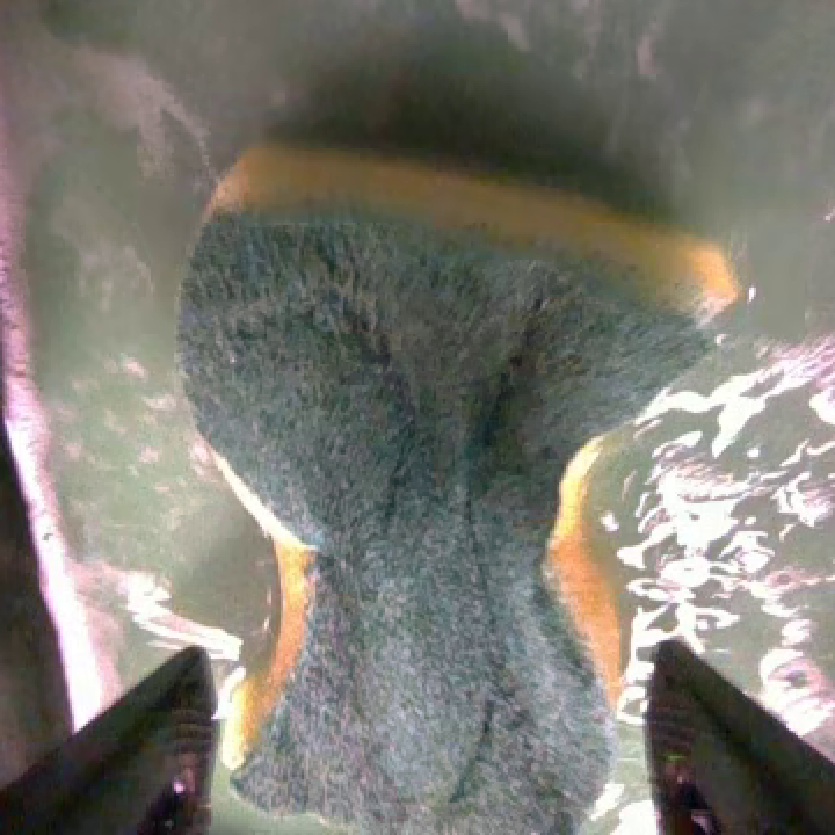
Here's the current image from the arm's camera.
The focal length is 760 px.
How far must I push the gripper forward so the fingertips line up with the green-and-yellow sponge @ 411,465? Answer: 0.9 cm
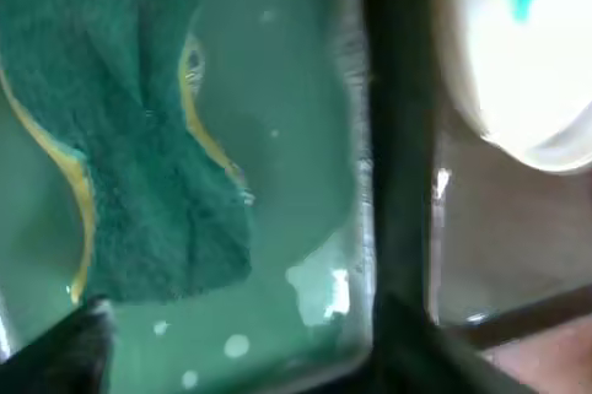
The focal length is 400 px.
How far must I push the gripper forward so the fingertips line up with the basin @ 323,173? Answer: 10.3 cm
